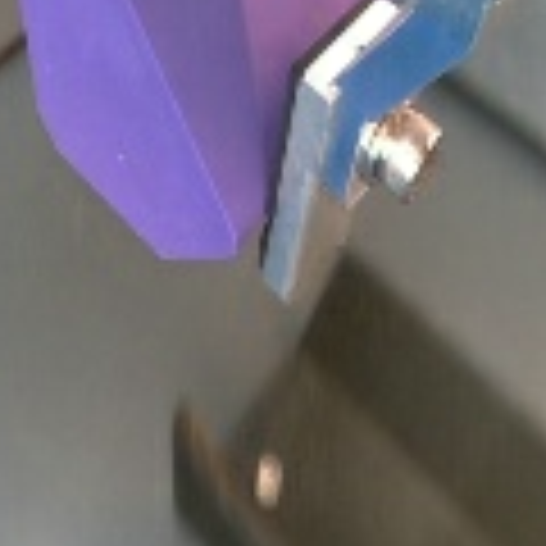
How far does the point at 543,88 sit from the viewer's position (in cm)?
37.4

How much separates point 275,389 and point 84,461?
85mm

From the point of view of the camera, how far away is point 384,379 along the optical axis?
0.303m

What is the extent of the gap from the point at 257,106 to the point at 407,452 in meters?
0.198

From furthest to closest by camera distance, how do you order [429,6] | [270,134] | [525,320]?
[525,320] → [270,134] → [429,6]

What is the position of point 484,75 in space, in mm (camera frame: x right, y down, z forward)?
(105, -75, 384)

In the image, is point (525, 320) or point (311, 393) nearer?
point (311, 393)

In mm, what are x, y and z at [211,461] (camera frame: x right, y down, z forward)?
(-20, 46, 232)

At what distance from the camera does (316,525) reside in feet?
0.941

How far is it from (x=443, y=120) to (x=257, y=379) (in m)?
0.151

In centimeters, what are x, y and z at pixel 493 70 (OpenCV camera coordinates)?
(10.8, -7.6, 38.3)

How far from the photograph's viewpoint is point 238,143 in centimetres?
12.6

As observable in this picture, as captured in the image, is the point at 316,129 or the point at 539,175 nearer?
the point at 316,129

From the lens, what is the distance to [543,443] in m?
0.279

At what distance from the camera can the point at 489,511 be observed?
0.291 metres

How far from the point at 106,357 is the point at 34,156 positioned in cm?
9.8

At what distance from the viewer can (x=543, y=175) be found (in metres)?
0.380

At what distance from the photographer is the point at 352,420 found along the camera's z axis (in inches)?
12.10

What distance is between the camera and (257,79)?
12.9 cm

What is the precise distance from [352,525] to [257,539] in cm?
6.9

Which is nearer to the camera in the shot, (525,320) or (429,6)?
(429,6)

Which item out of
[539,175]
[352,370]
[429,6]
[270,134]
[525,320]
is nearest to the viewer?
[429,6]

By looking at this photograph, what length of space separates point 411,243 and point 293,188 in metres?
0.240
